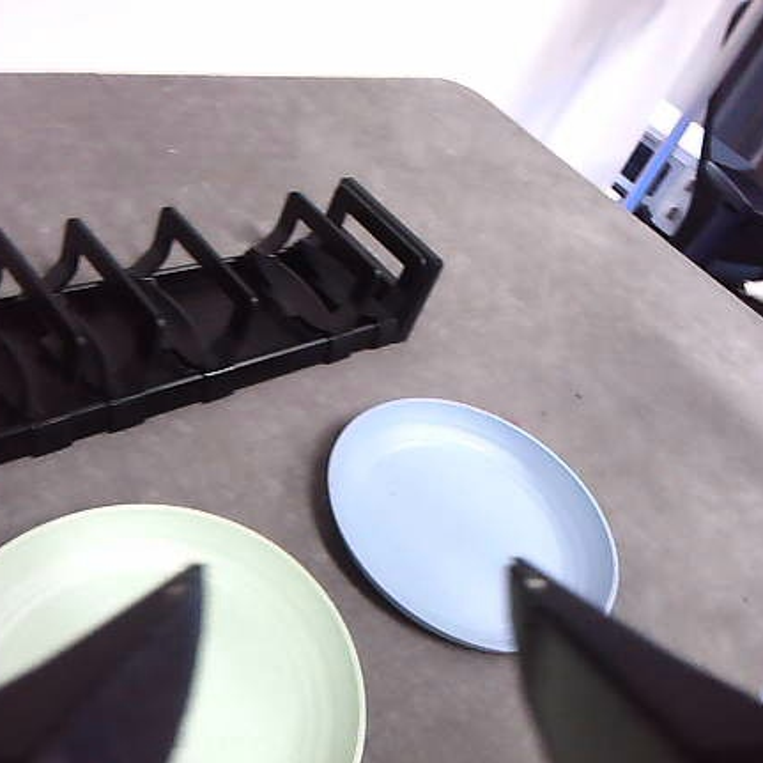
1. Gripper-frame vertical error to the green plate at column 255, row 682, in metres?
Down 0.19 metres
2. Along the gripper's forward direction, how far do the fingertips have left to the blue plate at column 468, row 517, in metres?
0.37 metres
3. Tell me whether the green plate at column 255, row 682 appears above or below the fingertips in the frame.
Below
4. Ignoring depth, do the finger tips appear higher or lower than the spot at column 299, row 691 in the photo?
Higher
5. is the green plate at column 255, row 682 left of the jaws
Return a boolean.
True
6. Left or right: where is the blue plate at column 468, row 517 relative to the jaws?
Right
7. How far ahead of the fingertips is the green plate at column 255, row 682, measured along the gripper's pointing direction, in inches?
9 inches
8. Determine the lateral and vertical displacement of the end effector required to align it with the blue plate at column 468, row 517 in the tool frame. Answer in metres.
Right 0.07 metres, down 0.17 metres
